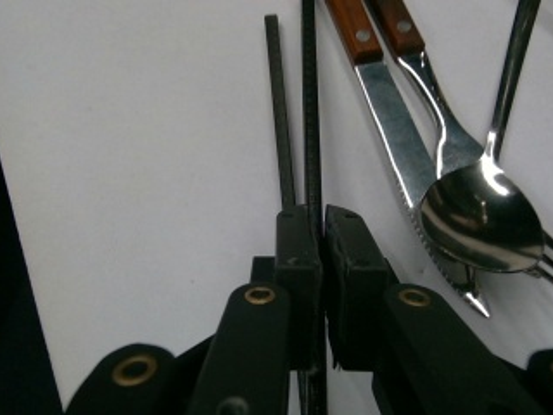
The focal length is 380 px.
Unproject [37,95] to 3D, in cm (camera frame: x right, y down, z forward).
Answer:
(-10.9, -5.1, 17.1)

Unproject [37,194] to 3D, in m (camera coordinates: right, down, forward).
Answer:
(-0.095, -0.005, 0.148)

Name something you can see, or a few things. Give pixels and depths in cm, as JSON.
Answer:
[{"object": "spoon", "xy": [483, 211], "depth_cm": 11.0}]

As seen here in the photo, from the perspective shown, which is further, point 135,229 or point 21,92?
point 21,92

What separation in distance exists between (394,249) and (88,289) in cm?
10.6

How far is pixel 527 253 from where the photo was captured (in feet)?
0.339

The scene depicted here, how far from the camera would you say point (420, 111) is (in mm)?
150

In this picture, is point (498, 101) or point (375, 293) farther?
point (498, 101)

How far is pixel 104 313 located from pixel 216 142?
0.245 ft

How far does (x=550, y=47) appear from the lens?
0.513 feet

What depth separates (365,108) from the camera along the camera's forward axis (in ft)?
0.495

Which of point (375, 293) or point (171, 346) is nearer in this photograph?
point (375, 293)

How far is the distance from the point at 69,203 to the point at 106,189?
1.5 centimetres

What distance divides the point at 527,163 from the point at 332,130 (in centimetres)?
7.2

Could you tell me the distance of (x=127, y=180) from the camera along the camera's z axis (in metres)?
0.147

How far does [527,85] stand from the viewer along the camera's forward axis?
15.0 cm

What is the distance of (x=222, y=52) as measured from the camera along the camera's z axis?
0.171 metres

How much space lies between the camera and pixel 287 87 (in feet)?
0.523
